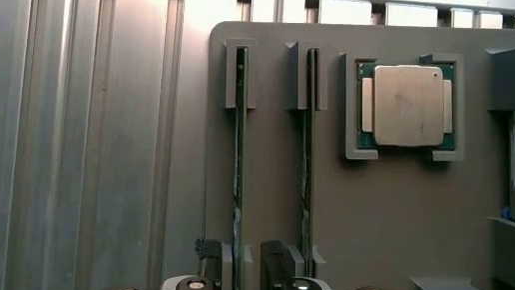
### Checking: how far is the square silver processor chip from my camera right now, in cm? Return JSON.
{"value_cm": 20.7}

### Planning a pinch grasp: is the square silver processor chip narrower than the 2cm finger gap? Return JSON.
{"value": false}

